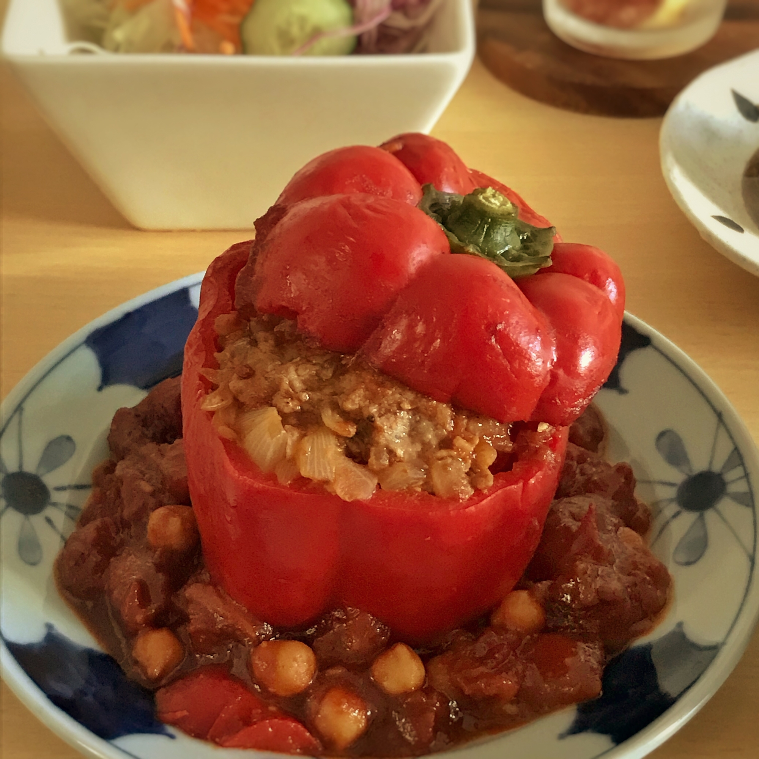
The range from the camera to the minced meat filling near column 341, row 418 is 25.9 cm.
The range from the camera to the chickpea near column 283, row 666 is 27.4 cm.
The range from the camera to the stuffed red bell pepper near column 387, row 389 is 25.6 cm.
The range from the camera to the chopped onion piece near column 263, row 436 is 25.9 cm.
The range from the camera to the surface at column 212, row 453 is 26.6 cm.
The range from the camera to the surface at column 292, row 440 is 25.8 cm.
